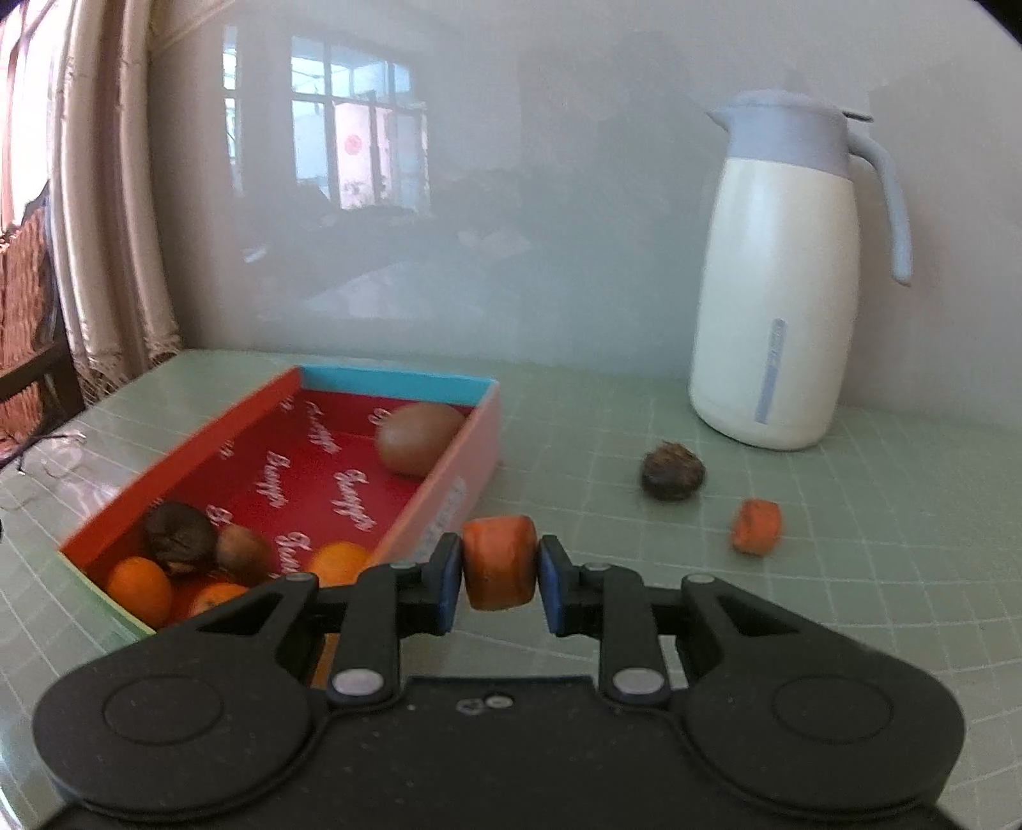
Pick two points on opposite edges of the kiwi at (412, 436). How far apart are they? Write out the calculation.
True size ≈ 5.3 cm
Endpoints: (390, 470), (436, 402)
Apparent size = √((436 − 390)² + (470 − 402)²) = 82 px
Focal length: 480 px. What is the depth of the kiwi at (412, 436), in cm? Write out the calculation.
Depth = focal length × true size / apparent size = 480 × 5.3 / 82 = 31.0 cm
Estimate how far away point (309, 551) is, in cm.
25.2
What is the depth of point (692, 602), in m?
0.08
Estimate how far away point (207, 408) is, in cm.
42.7
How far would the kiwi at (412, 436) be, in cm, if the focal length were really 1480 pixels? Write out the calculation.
Depth = focal length × true size / apparent size = 1480 × 5.3 / 82 = 95.7 cm
